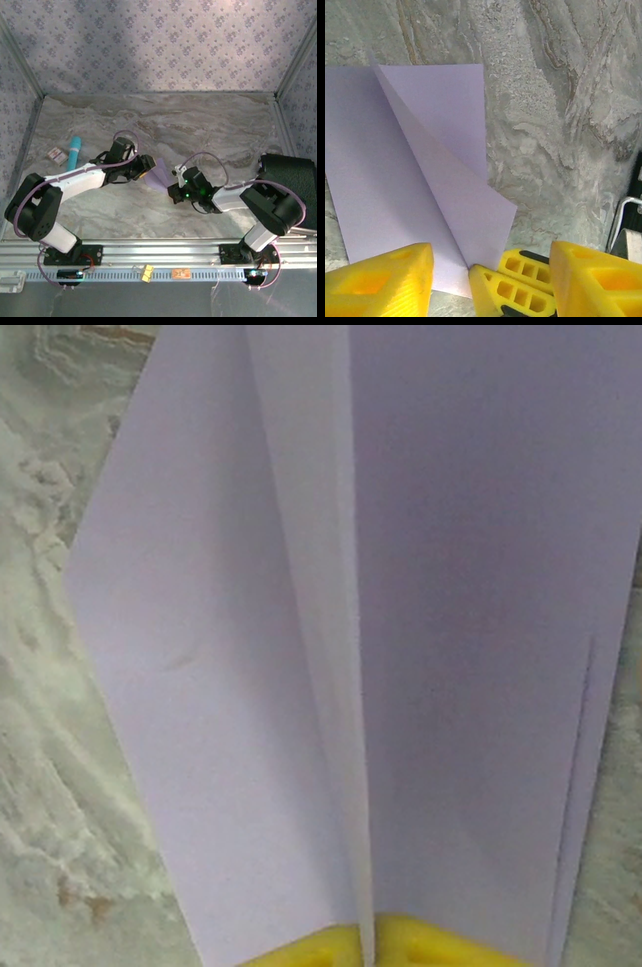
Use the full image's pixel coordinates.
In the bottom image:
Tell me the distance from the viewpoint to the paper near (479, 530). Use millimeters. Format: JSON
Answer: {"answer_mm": 109}
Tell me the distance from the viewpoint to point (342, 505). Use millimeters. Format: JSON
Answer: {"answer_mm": 122}
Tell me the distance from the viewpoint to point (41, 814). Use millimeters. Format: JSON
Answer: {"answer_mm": 129}
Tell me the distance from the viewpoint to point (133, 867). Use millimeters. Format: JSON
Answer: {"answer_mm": 118}
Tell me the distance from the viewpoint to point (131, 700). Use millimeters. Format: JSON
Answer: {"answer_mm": 129}
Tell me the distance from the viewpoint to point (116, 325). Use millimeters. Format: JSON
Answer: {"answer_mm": 163}
